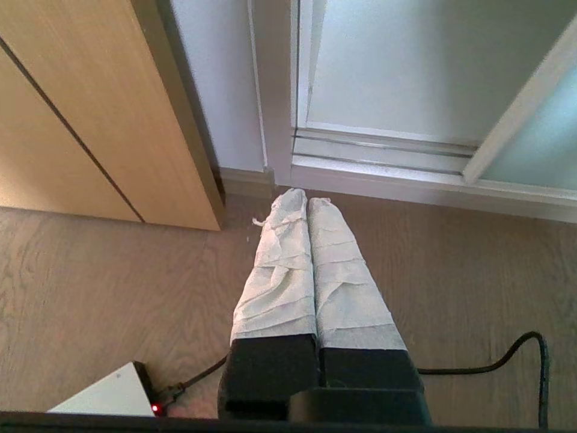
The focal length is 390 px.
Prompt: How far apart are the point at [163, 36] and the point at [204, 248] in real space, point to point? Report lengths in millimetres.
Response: 428 mm.

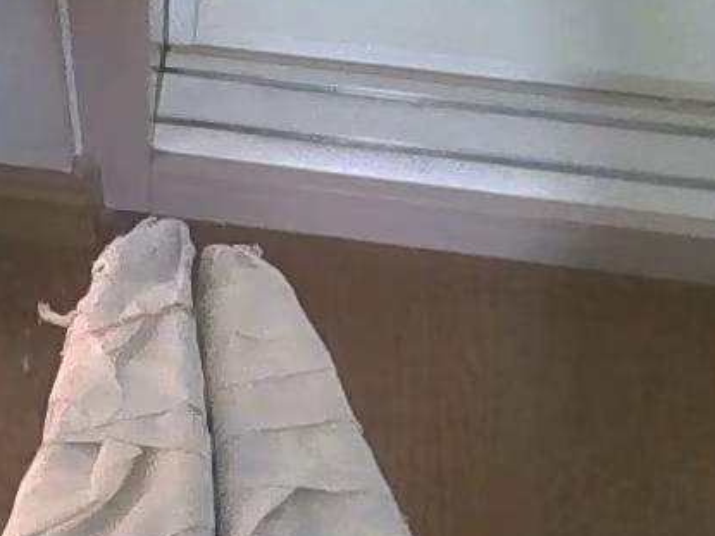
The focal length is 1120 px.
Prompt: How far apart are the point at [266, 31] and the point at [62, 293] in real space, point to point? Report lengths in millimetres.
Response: 230 mm.

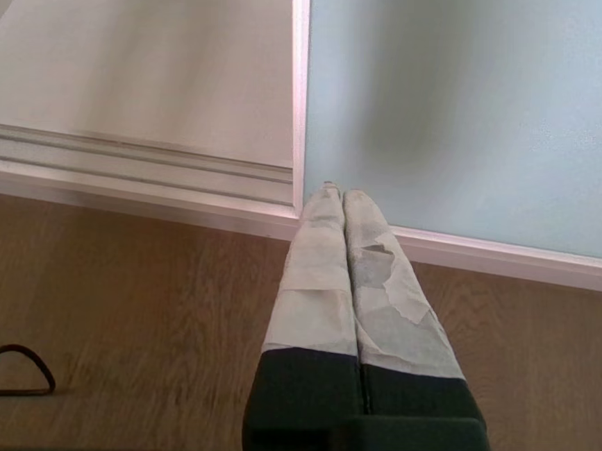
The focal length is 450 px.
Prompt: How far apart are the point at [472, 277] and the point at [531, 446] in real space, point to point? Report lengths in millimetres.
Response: 272 mm.

